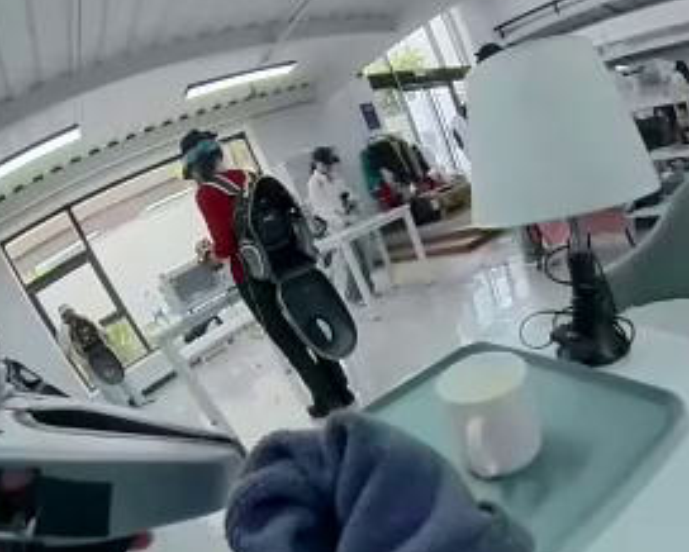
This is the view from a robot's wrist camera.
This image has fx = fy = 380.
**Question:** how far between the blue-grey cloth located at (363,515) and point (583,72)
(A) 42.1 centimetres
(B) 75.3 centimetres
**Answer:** A

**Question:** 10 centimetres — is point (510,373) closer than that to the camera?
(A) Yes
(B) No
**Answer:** B

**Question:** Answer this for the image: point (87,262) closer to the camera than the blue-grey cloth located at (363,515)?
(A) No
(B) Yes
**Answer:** A

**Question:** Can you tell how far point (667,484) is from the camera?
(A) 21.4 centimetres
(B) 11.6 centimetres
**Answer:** A

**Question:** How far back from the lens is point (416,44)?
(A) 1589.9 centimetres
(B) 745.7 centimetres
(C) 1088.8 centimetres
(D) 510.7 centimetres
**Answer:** D

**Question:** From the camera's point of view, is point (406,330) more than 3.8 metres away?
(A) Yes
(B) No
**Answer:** B

